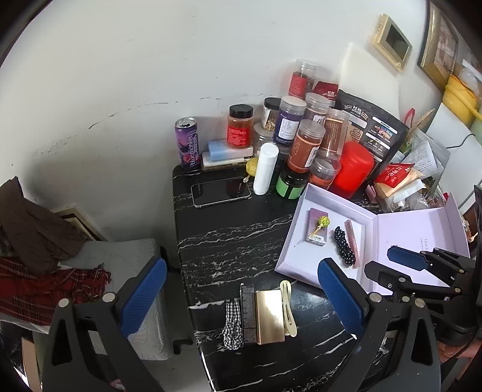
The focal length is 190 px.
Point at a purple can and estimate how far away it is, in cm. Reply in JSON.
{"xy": [187, 143], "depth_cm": 42.9}
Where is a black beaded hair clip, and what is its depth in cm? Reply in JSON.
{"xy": [343, 246], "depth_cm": 37.5}
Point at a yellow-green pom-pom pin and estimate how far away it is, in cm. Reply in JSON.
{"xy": [323, 221], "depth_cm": 39.1}
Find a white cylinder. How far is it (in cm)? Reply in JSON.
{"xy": [265, 169], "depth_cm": 40.2}
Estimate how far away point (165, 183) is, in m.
0.575
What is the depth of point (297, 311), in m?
0.311
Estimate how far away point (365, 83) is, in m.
0.397
